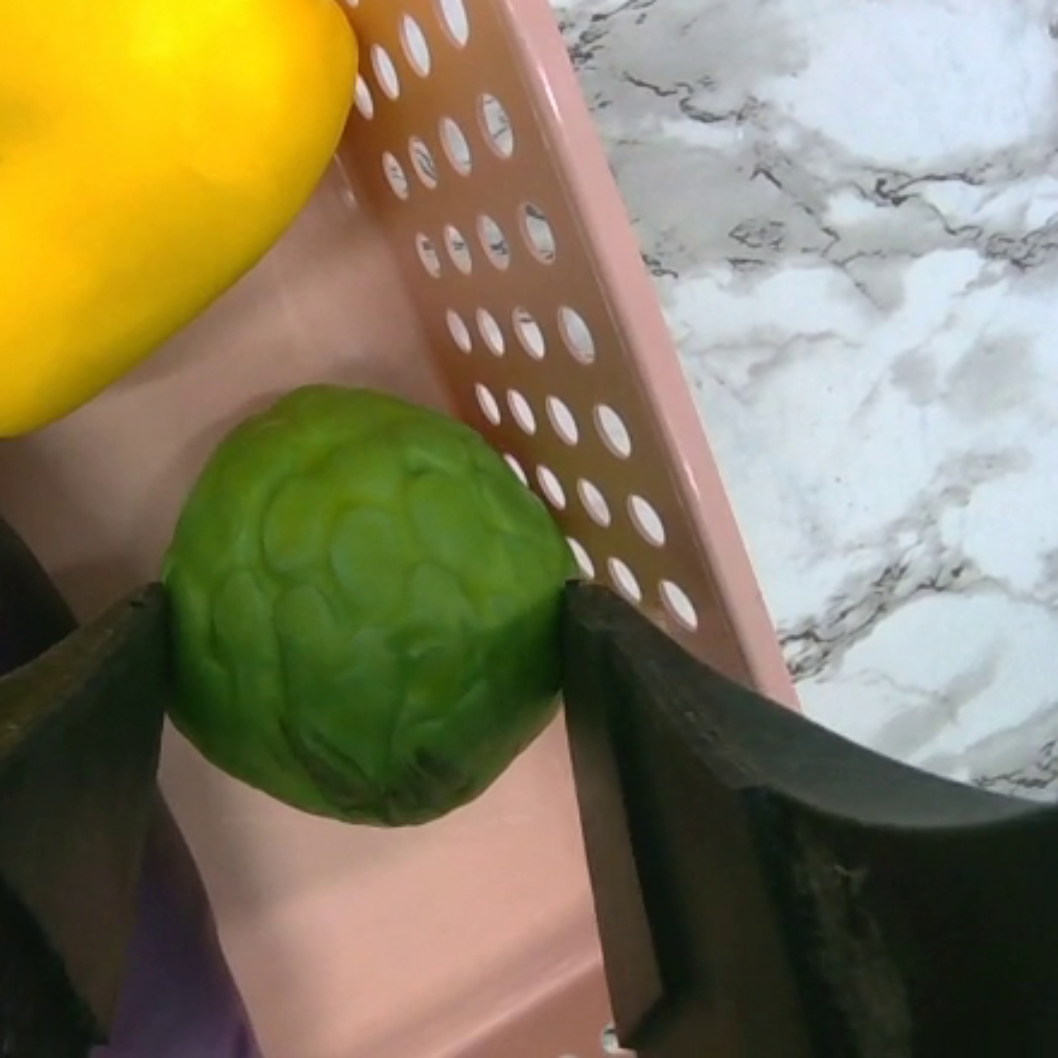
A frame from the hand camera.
Up or down: where is the pink basket at pixel (462, 275) in the image relative to the green fruit at pixel (366, 571)?
=> Up
Someone wants to drag the pink basket at pixel (462, 275) to the yellow pepper. Do they drag it right or left in the picture?
=> Left
Locate the yellow pepper first; is the green fruit at pixel (366, 571) on its left or right side in the image?
=> Right
Is the green fruit at pixel (366, 571) too wide for the fingers, given they open to 9.9 cm?
=> No
